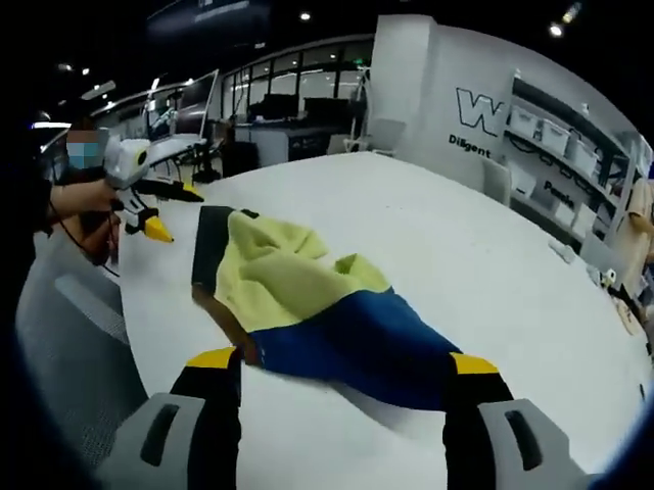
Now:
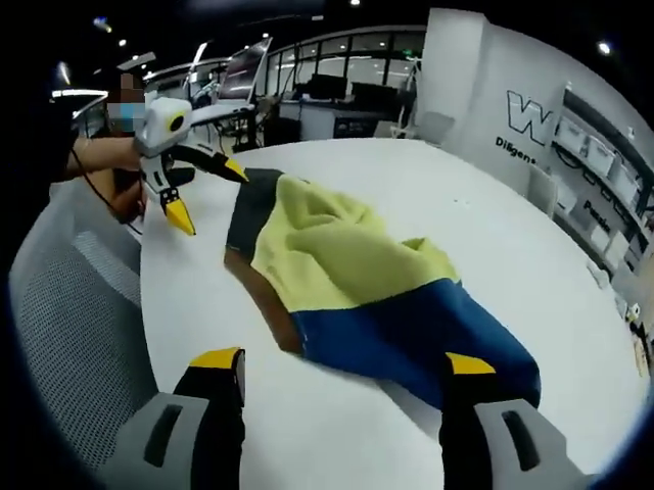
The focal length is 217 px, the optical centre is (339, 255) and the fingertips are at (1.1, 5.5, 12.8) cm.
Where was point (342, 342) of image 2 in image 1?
[293, 353]
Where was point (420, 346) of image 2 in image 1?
[354, 349]
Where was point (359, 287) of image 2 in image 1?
[299, 306]
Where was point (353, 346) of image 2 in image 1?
[302, 355]
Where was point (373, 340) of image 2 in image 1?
[318, 349]
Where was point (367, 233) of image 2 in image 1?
[300, 259]
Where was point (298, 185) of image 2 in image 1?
[245, 221]
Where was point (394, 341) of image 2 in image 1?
[335, 348]
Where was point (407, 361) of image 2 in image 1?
[349, 365]
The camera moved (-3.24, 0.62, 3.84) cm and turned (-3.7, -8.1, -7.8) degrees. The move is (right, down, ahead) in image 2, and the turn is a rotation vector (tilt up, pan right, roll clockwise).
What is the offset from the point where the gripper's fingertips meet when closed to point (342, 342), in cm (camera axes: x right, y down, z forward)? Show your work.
Match in image 1: (293, 353)
Lens distortion: too large to triangulate
Depth by eye ≈ 16.4 cm
Right of the camera ≈ 0.3 cm
Down from the camera ≈ 7.0 cm
Offset = (right, down, depth) - fingertips = (0.3, 7.0, 16.4) - (1.1, 5.5, 12.8) = (-0.8, 1.5, 3.6) cm
Is that point where the fingertips would close? no
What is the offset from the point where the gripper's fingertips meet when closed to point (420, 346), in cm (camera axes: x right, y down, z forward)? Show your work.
Match in image 1: (354, 349)
Lens distortion: too large to triangulate
Depth by eye ≈ 14.1 cm
Right of the camera ≈ 6.0 cm
Down from the camera ≈ 6.7 cm
Offset = (right, down, depth) - fingertips = (6.0, 6.7, 14.1) - (1.1, 5.5, 12.8) = (4.9, 1.2, 1.3) cm
Is that point where the fingertips would close? maybe
